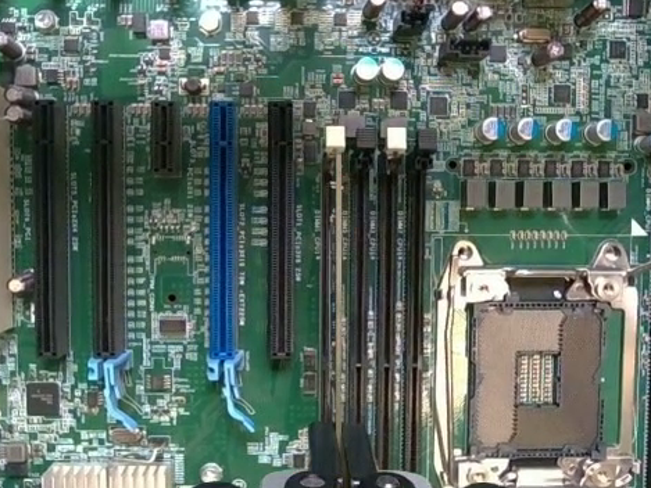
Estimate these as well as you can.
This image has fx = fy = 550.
Looking through the camera, the spot at pixel (444, 308) is about 20.6 cm away.
The distance between the lens and the empty CPU socket located at (537, 373) is 21.0 cm.
The estimated distance from the spot at pixel (410, 60) to the empty CPU socket located at (537, 373) is 12.7 cm.
The depth at the spot at pixel (226, 406) is 20.2 cm.
The camera is separated from the spot at pixel (535, 277) by 20.8 cm.
The camera is separated from the spot at pixel (356, 15) by 19.9 cm.
The distance from the camera to the spot at pixel (387, 395) comes out to 20.5 cm.
